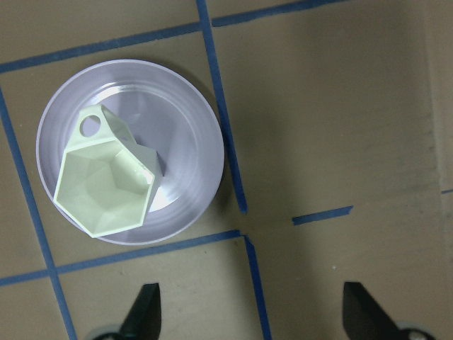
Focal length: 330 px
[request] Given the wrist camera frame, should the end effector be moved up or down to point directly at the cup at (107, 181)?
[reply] up
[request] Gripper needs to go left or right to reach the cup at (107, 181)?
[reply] left
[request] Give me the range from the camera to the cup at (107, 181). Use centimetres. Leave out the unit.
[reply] 36.4
